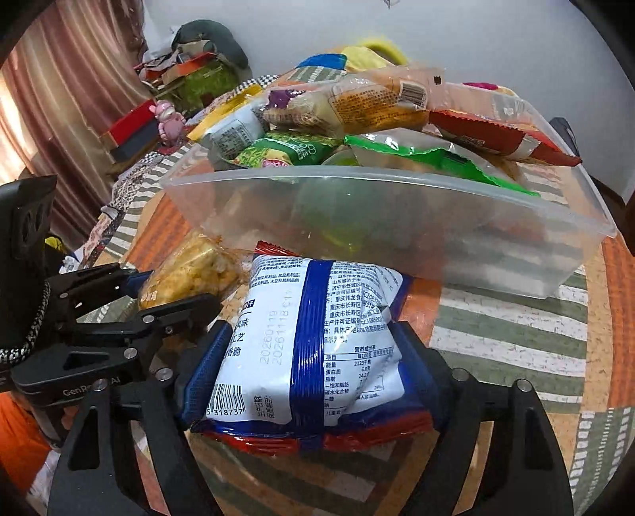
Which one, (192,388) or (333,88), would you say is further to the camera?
(333,88)

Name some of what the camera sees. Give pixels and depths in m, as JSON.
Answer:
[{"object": "pink toy", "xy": [170, 119], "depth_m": 0.791}, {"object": "yellow packet", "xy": [191, 274], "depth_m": 0.135}, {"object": "bin", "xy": [437, 222], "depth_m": 0.090}]

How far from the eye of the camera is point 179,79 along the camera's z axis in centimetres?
102.0

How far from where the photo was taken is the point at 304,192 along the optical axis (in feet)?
0.34

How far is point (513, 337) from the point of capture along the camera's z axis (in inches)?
3.79

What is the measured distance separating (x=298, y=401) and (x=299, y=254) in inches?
3.90

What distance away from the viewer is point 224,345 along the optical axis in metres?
0.09

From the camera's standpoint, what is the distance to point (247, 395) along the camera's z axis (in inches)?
2.73

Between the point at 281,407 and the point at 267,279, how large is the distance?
0.05 metres

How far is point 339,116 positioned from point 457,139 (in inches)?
2.63

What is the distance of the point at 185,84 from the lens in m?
1.05

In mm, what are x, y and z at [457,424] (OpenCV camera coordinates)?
(40, 44, 47)

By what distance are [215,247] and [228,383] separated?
0.295ft

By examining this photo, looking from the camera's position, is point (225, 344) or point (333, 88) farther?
point (333, 88)

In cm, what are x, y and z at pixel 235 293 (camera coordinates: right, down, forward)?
(-4.7, 1.9, 15.2)

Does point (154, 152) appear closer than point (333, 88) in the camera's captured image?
No

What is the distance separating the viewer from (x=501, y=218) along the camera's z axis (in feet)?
0.24

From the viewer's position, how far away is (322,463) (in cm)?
8.5
